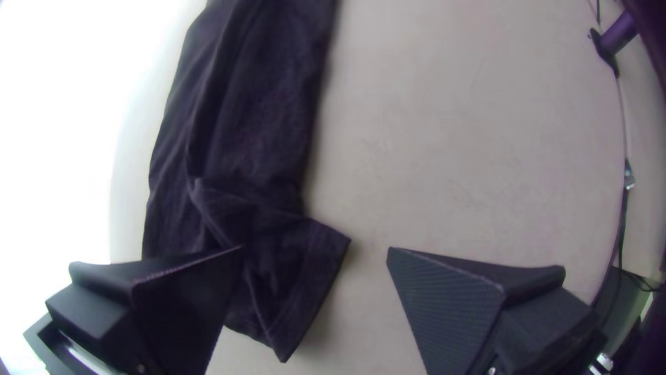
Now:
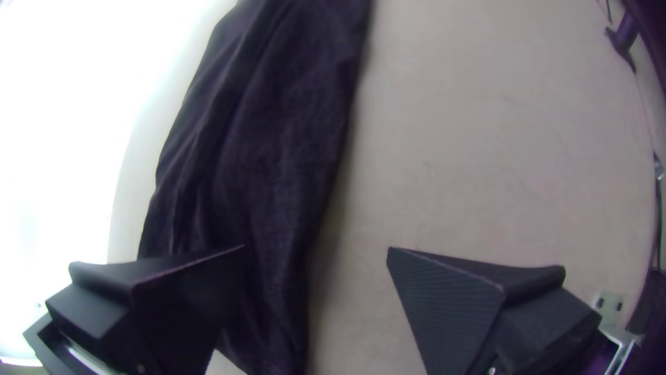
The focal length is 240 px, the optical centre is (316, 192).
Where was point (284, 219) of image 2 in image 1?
[263, 222]
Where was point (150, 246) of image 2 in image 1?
[152, 246]
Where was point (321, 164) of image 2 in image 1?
[289, 176]
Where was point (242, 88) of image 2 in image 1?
[218, 104]
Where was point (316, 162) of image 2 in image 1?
[284, 174]
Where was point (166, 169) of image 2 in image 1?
[158, 176]
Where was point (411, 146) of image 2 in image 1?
[364, 159]
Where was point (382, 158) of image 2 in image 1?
[340, 170]
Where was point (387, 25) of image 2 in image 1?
[350, 35]
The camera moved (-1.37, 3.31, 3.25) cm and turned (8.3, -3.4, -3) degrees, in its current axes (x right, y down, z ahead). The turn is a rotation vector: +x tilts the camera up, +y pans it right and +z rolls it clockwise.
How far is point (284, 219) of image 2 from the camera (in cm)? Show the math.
Same point in image 1: (263, 222)
Lens distortion: small
Corrected for the turn = (263, 222) rotated by (-8.3, 3.4, 3) degrees = (274, 255)
Shift in y = 255 - 219 = 36 px
Pixels from centre = 255 - 192 = 63 px
Depth = (focal length * move down - pixels from centre * move ahead) / shift = (240 * 3.31 - 63 * 3.25) / 36 = (794.4 - 204.75) / 36 = 589.65 / 36 = 16.4 cm
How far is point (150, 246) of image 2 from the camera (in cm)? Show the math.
Same point in image 1: (152, 246)
Lens distortion: too large to triangulate
Estimated depth ≈ 22.5 cm
